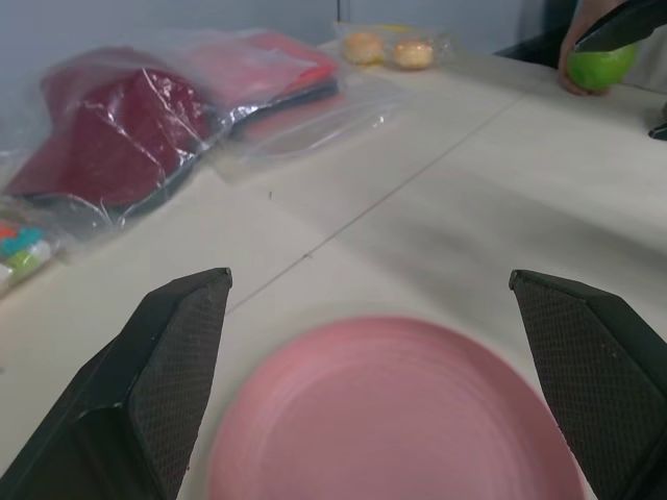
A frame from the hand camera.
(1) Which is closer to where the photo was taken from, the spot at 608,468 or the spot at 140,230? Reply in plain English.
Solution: It's the spot at 608,468.
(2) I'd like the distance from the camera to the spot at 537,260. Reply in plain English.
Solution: Estimated at 35.0 cm.
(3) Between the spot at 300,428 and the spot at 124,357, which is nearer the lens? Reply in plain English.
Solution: The spot at 124,357, by the look of it.
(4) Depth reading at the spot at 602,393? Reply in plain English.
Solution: Depth: 7.0 cm.
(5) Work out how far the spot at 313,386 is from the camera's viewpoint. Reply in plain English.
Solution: 26.5 cm, roughly.
